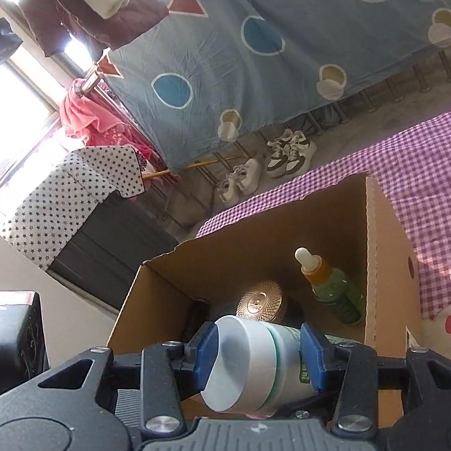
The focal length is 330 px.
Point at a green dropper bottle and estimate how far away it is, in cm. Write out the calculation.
Location: (332, 288)
Endpoints: (315, 297), (342, 270)
Size in pixels = sqrt((342 - 315)**2 + (297 - 270)**2) = 38 px
Real size ~ 2.9 cm
Depth = focal length * real size / size in pixels = 330 * 2.9 / 38 = 25.2 cm
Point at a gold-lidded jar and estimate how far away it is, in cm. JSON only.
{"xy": [262, 301], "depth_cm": 30.4}
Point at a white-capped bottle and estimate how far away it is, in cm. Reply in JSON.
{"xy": [244, 369], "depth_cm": 12.4}
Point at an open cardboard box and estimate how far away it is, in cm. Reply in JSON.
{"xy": [249, 245], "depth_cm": 30.6}
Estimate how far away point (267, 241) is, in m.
0.296
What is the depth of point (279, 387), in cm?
13.1
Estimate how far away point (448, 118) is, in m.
0.338
